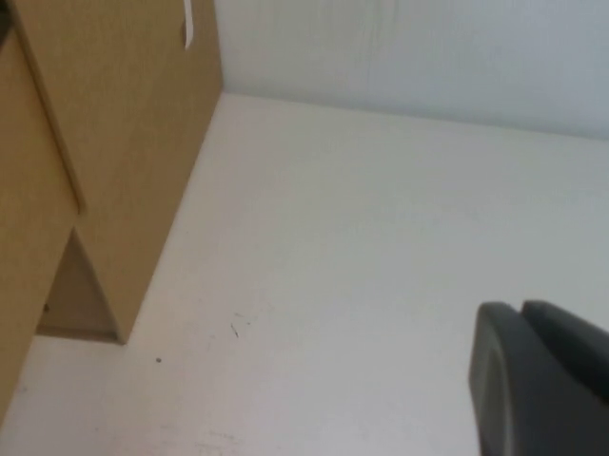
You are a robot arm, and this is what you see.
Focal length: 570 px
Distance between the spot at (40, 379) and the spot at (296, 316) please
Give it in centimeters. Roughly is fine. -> ~20cm
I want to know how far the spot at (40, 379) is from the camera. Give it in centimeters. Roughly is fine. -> The camera is 44cm from the spot at (40, 379).
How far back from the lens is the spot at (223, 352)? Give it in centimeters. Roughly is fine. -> That's 45cm.
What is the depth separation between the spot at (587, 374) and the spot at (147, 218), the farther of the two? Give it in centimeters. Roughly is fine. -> The gap is 39cm.
